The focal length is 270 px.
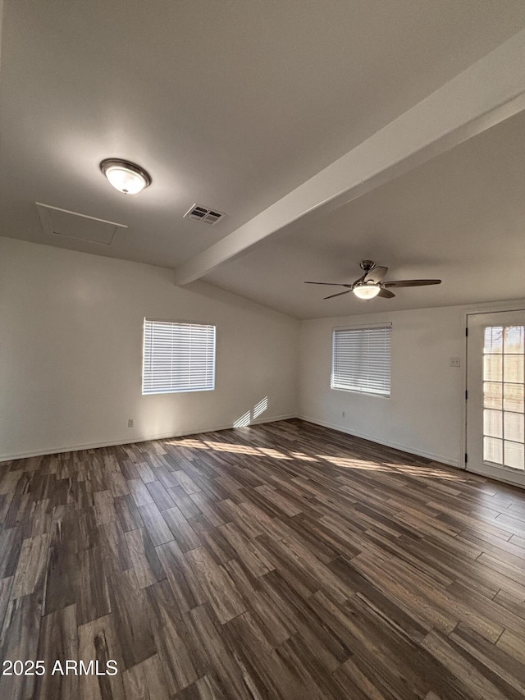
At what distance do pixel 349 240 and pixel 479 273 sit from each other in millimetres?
1516

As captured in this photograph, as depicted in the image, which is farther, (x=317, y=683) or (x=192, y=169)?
(x=192, y=169)

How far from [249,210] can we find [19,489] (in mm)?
3761

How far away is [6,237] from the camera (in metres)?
3.53

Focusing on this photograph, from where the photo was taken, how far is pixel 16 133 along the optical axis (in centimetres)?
172

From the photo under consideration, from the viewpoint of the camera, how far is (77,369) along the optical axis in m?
3.97

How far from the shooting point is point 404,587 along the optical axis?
180 centimetres

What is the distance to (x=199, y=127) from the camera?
1642 mm

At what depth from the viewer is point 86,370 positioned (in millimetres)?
4039

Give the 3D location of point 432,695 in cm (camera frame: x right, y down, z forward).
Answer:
(77, 157, 122)

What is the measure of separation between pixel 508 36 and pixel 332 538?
3.12 metres

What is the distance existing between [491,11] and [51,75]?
1965mm

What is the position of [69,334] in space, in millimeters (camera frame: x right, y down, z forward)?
(-2817, -227, 3920)

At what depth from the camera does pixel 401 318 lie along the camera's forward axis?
4516 mm

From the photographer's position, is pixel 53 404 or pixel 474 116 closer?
pixel 474 116

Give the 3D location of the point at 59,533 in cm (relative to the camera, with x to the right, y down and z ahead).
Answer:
(-167, 152, 222)

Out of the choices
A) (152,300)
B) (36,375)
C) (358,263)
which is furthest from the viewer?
(152,300)

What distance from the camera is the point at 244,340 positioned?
18.6 ft

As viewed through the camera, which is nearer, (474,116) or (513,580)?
(474,116)

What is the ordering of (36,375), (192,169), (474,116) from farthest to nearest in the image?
(36,375)
(192,169)
(474,116)

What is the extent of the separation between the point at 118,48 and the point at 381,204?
5.99 ft

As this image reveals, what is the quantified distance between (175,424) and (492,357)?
4956 millimetres

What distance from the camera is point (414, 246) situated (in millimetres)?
2594
